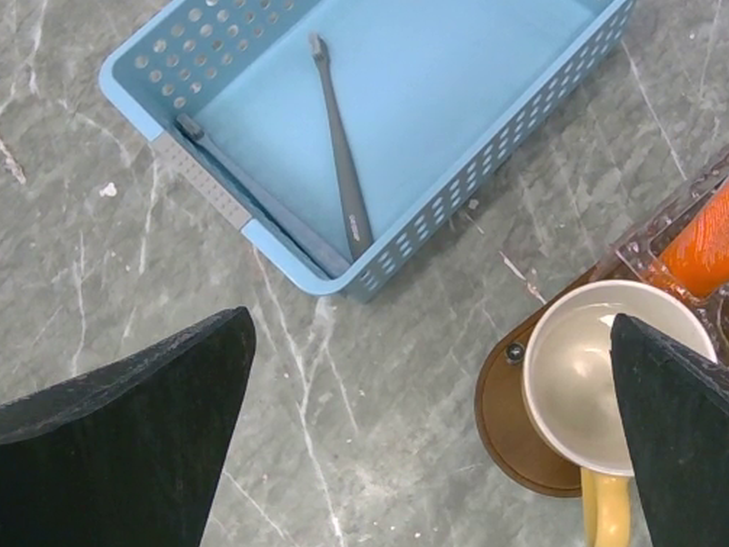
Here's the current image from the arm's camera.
Give me the range from the camera to pixel (x=526, y=248). Measure in cm. Leave out the unit.
40.0
Which of pixel (x=283, y=6) and pixel (x=697, y=288) is the camera farther from?
pixel (x=283, y=6)
If I'm looking through this camera, how far away is pixel (x=260, y=409)? Measure in cm. Leave out the unit.
40.9
Of pixel (x=87, y=388) and pixel (x=697, y=190), which lies nearer to the camera?
pixel (x=87, y=388)
Tell me the distance between the camera and pixel (x=316, y=438). Measure in cm. Leave out the unit.
39.7
